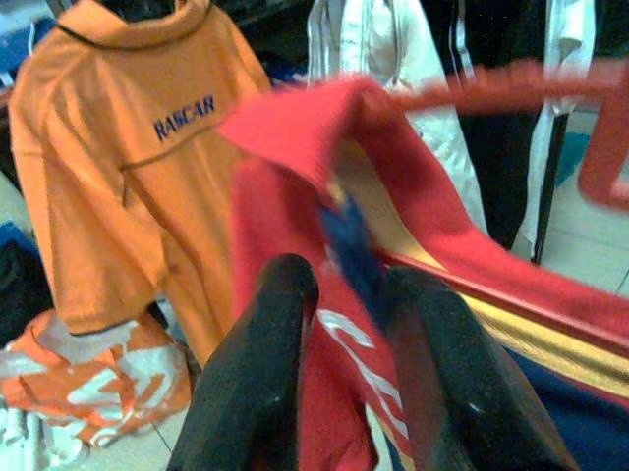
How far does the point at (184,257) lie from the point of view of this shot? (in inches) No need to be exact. about 22 inches
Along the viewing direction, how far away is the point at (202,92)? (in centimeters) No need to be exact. about 58 centimeters
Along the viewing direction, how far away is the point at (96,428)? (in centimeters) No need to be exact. about 87 centimeters
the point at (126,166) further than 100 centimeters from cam no
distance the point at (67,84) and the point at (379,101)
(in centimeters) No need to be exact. about 45 centimeters
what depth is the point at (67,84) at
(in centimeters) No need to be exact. about 43 centimeters
